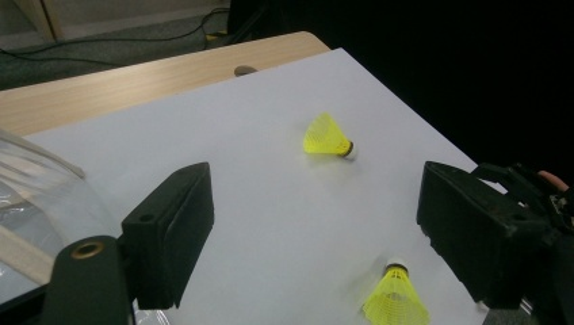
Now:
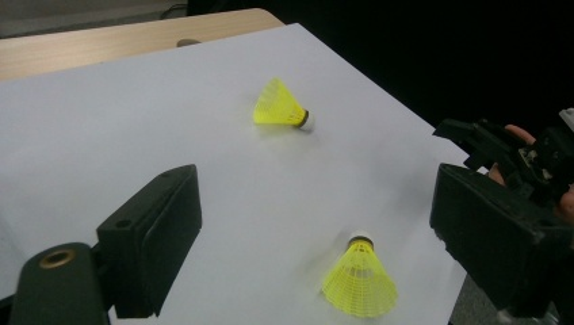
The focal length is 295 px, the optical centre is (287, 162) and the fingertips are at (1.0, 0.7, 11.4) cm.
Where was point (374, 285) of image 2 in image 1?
[408, 308]
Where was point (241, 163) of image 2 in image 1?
[294, 189]
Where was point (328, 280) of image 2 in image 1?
[367, 301]
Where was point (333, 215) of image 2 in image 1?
[372, 241]
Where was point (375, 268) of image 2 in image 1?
[410, 295]
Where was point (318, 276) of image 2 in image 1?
[359, 296]
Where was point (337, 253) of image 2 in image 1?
[376, 276]
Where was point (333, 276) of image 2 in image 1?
[372, 298]
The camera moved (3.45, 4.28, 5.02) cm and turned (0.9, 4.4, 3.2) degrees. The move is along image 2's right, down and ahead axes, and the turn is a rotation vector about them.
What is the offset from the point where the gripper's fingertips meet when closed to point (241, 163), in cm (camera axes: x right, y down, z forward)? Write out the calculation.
Same point in image 1: (294, 189)
Lens distortion: small
Without the rotation = (294, 189) rotated by (-0.9, -4.4, -3.2) degrees = (273, 194)
Parallax in x = 273 − 241 = 32 px
Pixels from centre = 273 − 287 = -14 px
Depth = (focal length × move right − pixels from centre × move ahead) / parallax = (295 × 3.45 − (-14) × 5.02) / 32 = (1017.75 − (-70.28)) / 32 = 1088.03 / 32 = 34.0 cm
Right of the camera = (x − centre x) × depth / focal length = (241 − 287) × 34.0 / 295 = -5.3 cm
Down from the camera = (y − centre y) × depth / focal length = (163 − 162) × 34.0 / 295 = 0.1 cm
Offset = (right, down, depth) − fingertips = (-5.3, 0.1, 34.0) − (1.0, 0.7, 11.4) = (-6.3, -0.6, 22.6) cm
Between the fingers? no
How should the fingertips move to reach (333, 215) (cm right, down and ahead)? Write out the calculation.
Same point in image 1: (372, 241)
Lens distortion: small
Without the rotation = (372, 241) rotated by (-0.9, -4.4, -3.2) degrees = (353, 240)
Parallax in y = 240 − 215 = 25 px
Pixels from centre = 240 − 162 = 78 px
Depth = (focal length × move down − pixels from centre × move ahead) / parallax = (295 × 4.28 − 78 × 5.02) / 25 = (1262.6 − 391.56) / 25 = 871.04 / 25 = 34.8 cm
Right of the camera = (x − centre x) × depth / focal length = (333 − 287) × 34.8 / 295 = 5.4 cm
Down from the camera = (y − centre y) × depth / focal length = (215 − 162) × 34.8 / 295 = 6.3 cm
Offset = (right, down, depth) − fingertips = (5.4, 6.3, 34.8) − (1.0, 0.7, 11.4) = (4.4, 5.6, 23.4) cm
Between the fingers? no
